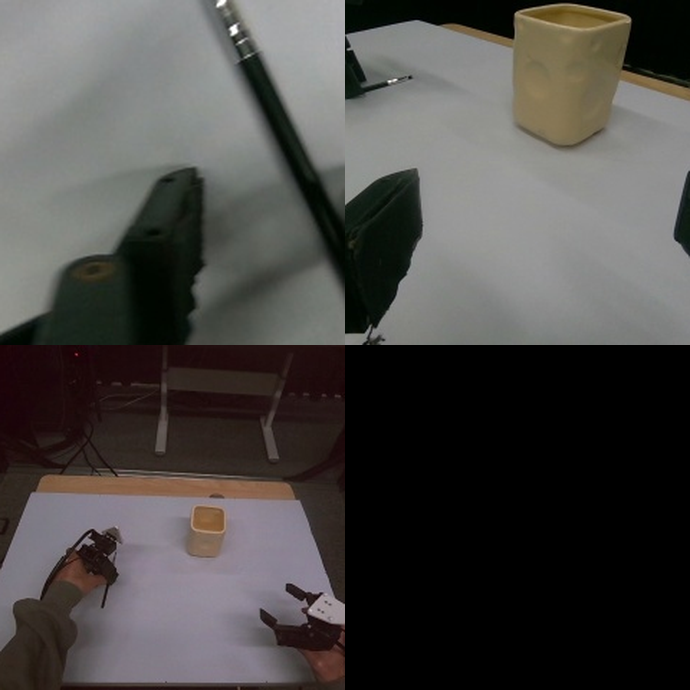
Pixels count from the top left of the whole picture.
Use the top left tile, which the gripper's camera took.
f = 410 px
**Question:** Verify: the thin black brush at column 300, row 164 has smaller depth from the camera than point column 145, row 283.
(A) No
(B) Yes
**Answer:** A

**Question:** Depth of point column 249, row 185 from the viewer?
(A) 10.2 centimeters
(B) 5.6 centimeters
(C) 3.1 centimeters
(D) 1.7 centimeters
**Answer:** A

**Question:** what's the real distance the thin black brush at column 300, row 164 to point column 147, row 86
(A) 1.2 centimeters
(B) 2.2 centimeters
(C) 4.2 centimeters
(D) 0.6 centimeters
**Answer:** C

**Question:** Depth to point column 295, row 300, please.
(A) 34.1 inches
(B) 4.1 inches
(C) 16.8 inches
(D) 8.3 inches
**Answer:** B

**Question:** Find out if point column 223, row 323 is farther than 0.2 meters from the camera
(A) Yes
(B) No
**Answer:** B

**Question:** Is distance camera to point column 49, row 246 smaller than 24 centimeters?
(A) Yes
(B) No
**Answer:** A

